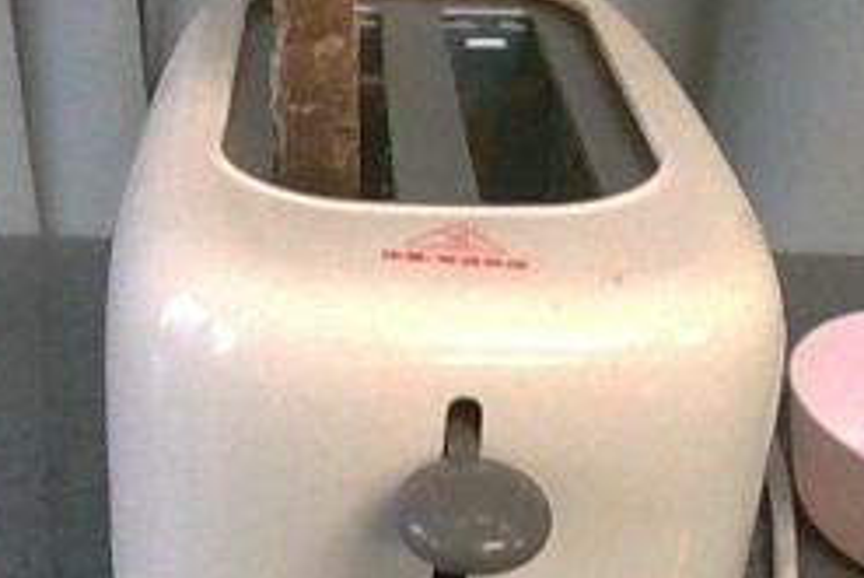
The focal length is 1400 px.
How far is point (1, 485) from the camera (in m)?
0.464
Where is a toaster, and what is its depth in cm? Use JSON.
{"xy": [438, 415], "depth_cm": 22.8}
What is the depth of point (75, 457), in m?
0.479
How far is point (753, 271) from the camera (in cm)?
25.0
